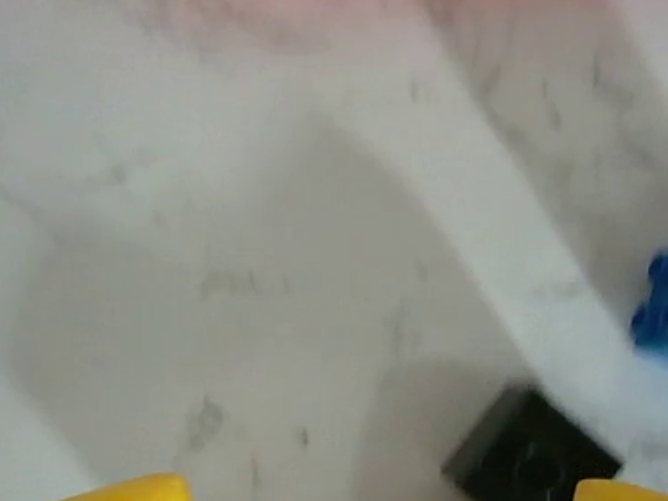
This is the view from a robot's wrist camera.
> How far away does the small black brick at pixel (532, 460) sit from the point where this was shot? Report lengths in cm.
Looks like 16.8 cm.
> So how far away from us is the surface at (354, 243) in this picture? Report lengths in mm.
196 mm, roughly.
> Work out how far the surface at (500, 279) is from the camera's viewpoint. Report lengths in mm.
The camera is 197 mm from the surface at (500, 279).
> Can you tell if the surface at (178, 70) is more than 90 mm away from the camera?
Yes.
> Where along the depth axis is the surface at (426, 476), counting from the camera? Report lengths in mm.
Close to 187 mm.
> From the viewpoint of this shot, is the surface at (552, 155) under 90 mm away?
No.
